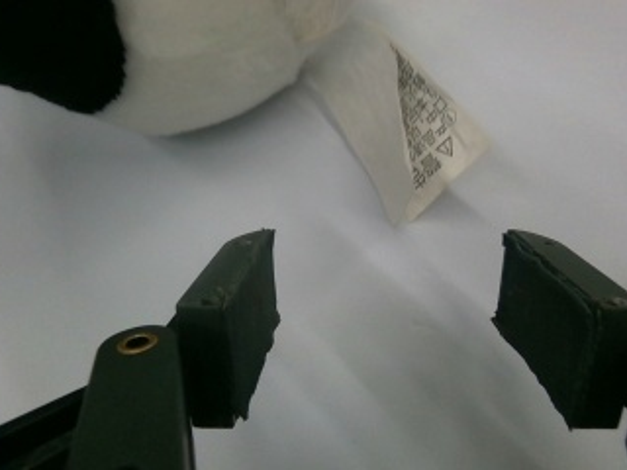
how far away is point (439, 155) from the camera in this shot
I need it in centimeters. 12.8 cm
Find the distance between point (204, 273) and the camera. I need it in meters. 0.082 m
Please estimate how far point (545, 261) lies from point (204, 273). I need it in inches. 2.5 in
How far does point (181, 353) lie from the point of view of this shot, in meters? 0.068 m
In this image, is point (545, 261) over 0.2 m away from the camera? nope
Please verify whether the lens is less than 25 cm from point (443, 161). yep
